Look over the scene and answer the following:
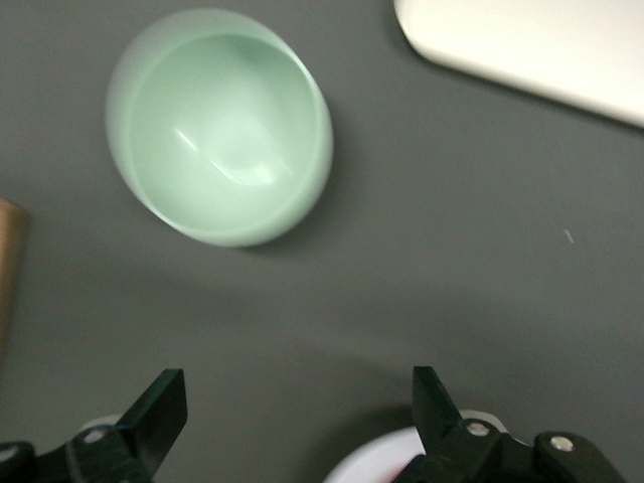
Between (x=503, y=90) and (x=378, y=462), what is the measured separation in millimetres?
299

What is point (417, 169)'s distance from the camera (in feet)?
0.966

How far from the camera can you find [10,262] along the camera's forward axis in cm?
32.1

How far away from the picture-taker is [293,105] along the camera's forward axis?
0.890 ft

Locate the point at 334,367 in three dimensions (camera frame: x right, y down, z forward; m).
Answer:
(0.008, 0.102, 0.327)

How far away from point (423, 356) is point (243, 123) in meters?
0.234

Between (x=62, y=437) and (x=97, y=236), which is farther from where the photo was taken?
(x=62, y=437)

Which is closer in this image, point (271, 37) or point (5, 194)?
point (271, 37)

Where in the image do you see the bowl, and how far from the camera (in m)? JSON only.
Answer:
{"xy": [222, 126], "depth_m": 0.291}

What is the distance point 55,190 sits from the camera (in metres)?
0.314

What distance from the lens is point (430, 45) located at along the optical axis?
0.890 ft

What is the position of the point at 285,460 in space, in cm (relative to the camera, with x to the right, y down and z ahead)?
(-3.5, 19.1, 34.6)

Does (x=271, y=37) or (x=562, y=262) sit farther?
(x=562, y=262)

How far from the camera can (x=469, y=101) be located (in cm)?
28.4

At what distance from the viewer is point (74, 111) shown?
0.991 ft

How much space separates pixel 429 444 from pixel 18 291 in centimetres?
36.1

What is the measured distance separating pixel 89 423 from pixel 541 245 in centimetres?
41.7

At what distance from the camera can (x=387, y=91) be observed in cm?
28.6
